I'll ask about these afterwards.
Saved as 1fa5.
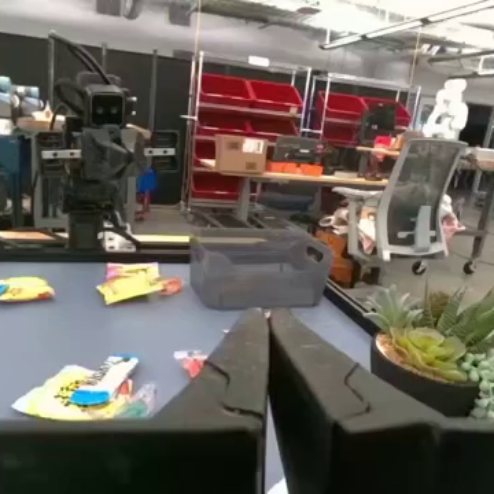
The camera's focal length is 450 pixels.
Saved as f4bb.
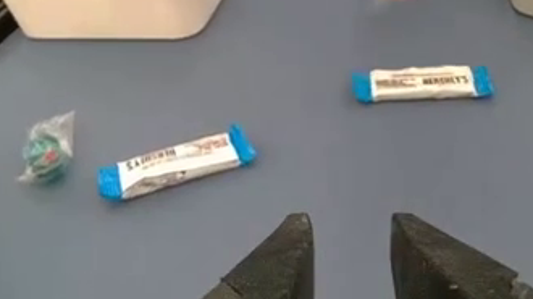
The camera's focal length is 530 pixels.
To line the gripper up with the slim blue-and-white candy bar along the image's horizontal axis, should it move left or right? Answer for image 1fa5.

left

